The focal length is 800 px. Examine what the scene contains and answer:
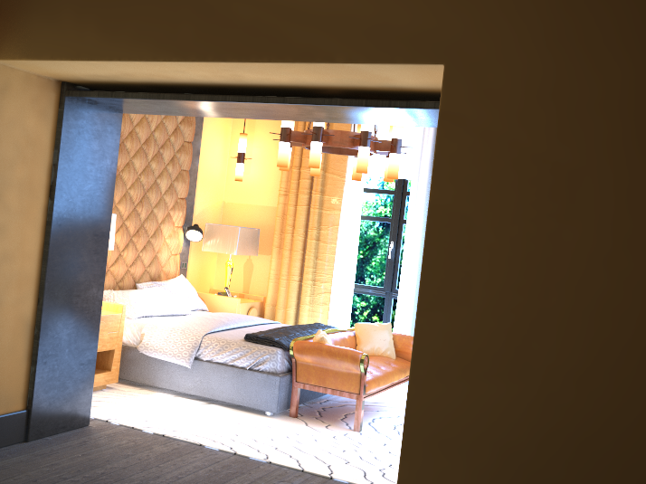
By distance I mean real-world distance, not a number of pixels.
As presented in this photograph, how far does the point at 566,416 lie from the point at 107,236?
328 centimetres

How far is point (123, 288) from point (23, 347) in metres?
2.73

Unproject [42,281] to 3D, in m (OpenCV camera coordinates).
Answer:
(-1.70, 0.24, 4.77)

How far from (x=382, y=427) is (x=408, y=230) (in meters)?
2.53

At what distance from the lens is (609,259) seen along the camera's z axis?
10.0 ft

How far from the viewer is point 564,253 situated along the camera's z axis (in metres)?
3.12

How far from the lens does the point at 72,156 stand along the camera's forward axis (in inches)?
192

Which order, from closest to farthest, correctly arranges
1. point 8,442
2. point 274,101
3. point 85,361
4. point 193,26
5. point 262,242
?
point 193,26
point 274,101
point 8,442
point 85,361
point 262,242

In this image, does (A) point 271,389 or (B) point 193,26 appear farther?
(A) point 271,389

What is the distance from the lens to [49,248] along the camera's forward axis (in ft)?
15.6

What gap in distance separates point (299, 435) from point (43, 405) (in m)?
1.81

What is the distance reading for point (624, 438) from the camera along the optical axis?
3.02 metres

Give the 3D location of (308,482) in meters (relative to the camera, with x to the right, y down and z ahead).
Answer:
(-0.08, 1.41, 4.71)

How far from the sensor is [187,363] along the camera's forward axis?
6.33m

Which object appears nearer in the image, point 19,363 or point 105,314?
point 19,363

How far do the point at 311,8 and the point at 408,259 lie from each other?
4927 millimetres

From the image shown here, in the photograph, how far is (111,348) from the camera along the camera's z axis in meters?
6.35

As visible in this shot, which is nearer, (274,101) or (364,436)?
(274,101)

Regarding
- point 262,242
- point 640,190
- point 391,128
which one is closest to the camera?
point 640,190

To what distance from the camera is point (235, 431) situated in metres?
5.59

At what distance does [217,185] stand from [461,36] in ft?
19.6

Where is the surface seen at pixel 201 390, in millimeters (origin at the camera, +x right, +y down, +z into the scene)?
(-973, 1186, 6369)

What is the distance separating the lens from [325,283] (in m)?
8.49
